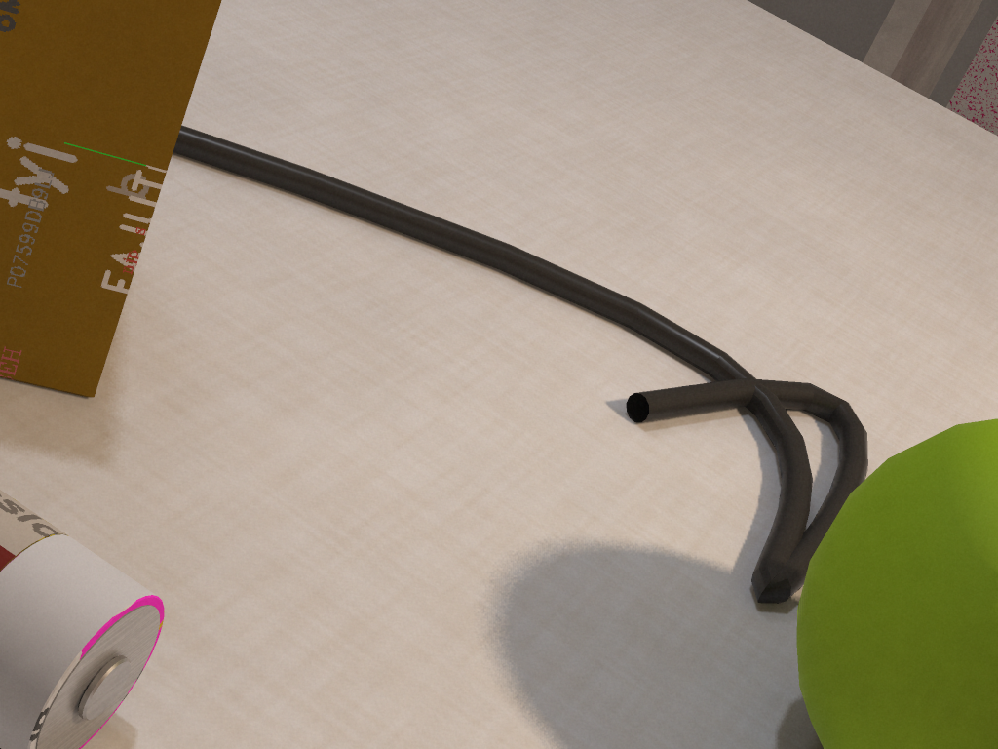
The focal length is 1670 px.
- The spot at pixel (610, 448) nearer to the lens than the spot at pixel (981, 682)?
- No
- The spot at pixel (992, 629) nearer to the lens than the spot at pixel (839, 420)?
- Yes
- The spot at pixel (181, 22) nearer to the lens than the spot at pixel (669, 330)?
- Yes
- Is the spot at pixel (458, 150) in excess of 99 centimetres from the lens?
- No
- Find the distance between the spot at pixel (610, 448) and the spot at pixel (992, 629). No need to be exact. Write numbers in words.
- Twelve centimetres
- Length of the straight line joining the spot at pixel (839, 420) and the spot at pixel (669, 330)? No need to be exact. Write numbers in words.
- Four centimetres
